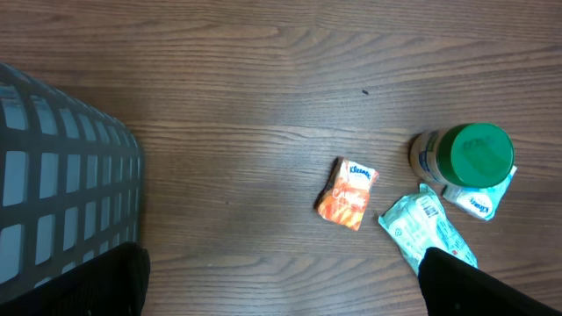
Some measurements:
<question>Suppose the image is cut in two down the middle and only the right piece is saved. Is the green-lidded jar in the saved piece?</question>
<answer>yes</answer>
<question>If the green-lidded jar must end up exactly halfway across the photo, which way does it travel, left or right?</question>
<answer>left</answer>
